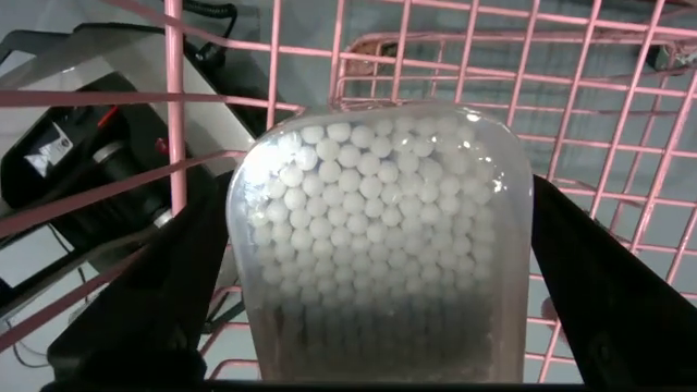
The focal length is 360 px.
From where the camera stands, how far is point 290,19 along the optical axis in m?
0.719

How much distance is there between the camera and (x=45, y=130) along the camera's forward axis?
0.689 metres

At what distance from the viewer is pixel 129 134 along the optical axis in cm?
67.2

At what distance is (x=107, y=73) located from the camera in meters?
0.573

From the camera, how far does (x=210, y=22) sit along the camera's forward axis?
2.242 feet

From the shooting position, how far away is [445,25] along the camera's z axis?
68.4 centimetres

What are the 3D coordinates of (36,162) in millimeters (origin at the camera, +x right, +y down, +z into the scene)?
(-619, -69, 708)

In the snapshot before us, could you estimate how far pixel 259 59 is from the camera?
0.717 metres

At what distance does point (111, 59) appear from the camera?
0.561 m

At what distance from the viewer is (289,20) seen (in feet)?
2.361
